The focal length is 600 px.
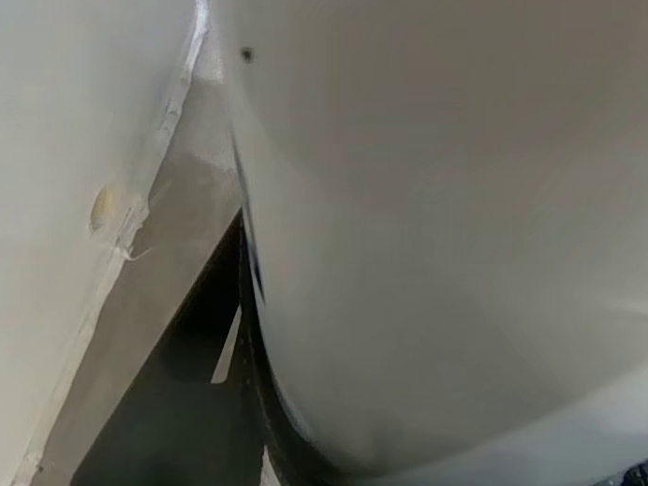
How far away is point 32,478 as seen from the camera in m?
0.23

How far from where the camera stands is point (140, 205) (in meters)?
0.26

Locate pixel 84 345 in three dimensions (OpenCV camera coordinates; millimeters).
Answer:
(-94, 40, 242)

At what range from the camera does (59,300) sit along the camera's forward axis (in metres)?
0.23

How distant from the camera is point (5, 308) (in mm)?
200

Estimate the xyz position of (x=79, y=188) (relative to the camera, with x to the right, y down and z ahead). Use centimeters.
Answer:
(-9.0, -2.0, 22.6)

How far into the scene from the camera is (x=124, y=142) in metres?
0.25

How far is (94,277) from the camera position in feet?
0.81

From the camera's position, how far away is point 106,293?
0.819 ft

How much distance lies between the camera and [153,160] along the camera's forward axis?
0.27m

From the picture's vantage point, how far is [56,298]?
224 millimetres
